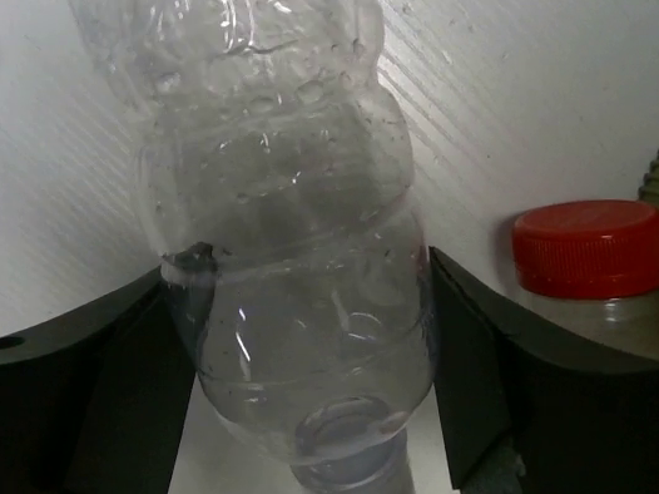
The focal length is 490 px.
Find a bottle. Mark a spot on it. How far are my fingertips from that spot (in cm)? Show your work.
Where the fingertips would meet: at (317, 257), depth ≈ 14.9 cm
Bottle: at (228, 14), depth ≈ 12.4 cm
Forward = object depth - fingertip depth = 12.4 - 14.9 = -2.5 cm
Right of the fingertips ≈ -2.2 cm
Down from the fingertips ≈ -6.4 cm
Total distance = sqrt(forward^2 + right^2 + down^2) = sqrt((-2.5)^2 + (-2.2)^2 + (-6.4)^2) = 7.2 cm
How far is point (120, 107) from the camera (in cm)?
13.9
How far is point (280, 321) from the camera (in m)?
0.12
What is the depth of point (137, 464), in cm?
9.2
